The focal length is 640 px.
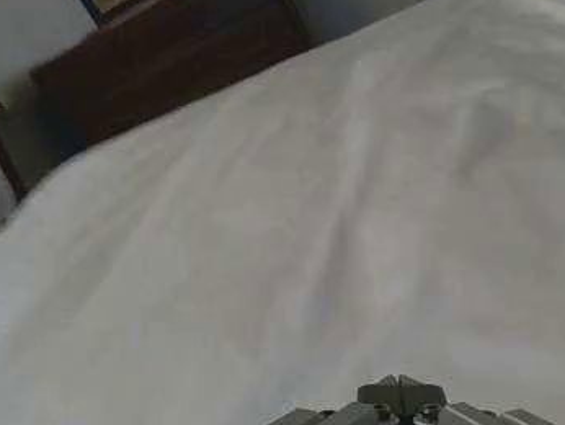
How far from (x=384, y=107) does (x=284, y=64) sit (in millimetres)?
711

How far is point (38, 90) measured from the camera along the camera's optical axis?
2927 millimetres

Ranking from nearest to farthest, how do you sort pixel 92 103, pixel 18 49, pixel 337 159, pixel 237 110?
pixel 337 159 → pixel 237 110 → pixel 92 103 → pixel 18 49

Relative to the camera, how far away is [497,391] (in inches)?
10.75

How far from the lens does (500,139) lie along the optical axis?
1.507 feet

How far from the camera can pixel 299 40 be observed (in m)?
2.754

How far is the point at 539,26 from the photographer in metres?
0.722

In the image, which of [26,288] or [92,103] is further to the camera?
[92,103]

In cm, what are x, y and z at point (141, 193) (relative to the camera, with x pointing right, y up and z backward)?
(-18.8, 2.5, -90.4)

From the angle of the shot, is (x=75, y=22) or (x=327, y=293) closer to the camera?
(x=327, y=293)

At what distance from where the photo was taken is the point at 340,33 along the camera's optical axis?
3.165m

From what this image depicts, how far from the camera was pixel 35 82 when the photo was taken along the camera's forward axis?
114.59 inches

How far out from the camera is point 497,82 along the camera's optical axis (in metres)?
0.550

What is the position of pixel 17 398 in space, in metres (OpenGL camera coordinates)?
(-0.204, -0.144, -0.517)

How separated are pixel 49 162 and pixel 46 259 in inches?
91.85

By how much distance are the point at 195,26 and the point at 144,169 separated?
73.52 inches

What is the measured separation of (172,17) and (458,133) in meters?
2.436

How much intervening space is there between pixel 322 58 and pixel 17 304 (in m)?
0.708

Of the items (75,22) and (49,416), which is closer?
(49,416)

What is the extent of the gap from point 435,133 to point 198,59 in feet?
7.901

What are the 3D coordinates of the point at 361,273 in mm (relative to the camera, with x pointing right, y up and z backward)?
(52, -40, -413)

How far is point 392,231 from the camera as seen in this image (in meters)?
0.433

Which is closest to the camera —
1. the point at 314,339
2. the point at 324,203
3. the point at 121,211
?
the point at 314,339
